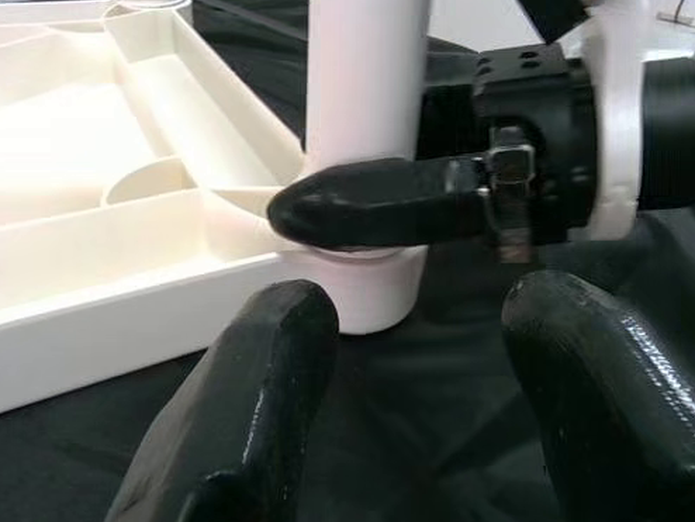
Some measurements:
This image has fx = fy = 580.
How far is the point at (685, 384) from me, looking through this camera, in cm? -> 6.2 cm
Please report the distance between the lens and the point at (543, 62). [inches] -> 6.7 in
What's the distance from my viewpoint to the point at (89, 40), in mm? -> 342 mm
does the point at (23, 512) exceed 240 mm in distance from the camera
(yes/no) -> No
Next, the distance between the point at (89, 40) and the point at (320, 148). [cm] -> 23.4 cm
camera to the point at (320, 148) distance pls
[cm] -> 18.1 cm
